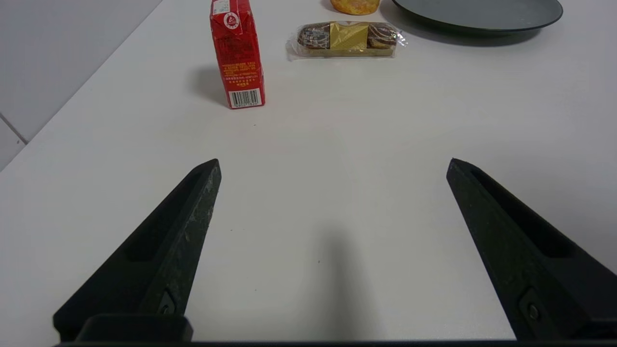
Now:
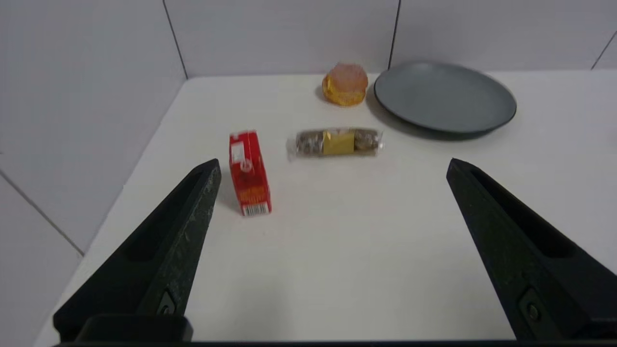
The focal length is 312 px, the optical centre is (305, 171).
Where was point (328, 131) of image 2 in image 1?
[336, 23]
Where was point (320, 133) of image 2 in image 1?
[326, 25]
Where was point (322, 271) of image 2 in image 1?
[326, 164]
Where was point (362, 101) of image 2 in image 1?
[376, 10]
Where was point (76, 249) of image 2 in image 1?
[18, 136]
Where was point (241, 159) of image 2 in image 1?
[225, 11]
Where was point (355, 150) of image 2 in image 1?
[369, 47]
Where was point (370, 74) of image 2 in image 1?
out of view
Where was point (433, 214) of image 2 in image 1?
[464, 111]
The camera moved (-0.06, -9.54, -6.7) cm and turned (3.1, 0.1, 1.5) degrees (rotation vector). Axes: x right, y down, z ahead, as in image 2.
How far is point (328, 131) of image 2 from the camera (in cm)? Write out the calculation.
Match in image 1: (336, 23)
Lens distortion: small
With the camera's turn undone = (336, 23) rotated by (-3.1, -0.1, -1.5) degrees = (331, 42)
Parallax in y = 42 - 131 = -89 px
Pixels from centre = 42 - 171 = -129 px
Depth = (focal length · move down - pixels from centre · move ahead) / parallax = (312 · (-9.54) - (-129) · (-6.7)) / (-89) = (-2976.48 - 864.3) / (-89) = -3840.78 / (-89) = 43.2 cm
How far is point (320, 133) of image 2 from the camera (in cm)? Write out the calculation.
Match in image 1: (326, 25)
Lens distortion: small
With the camera's turn undone = (326, 25) rotated by (-3.1, -0.1, -1.5) degrees = (321, 45)
Parallax in y = 45 - 133 = -88 px
Pixels from centre = 45 - 171 = -126 px
Depth = (focal length · move down - pixels from centre · move ahead) / parallax = (312 · (-9.54) - (-126) · (-6.7)) / (-88) = (-2976.48 - 844.2) / (-88) = -3820.68 / (-88) = 43.4 cm
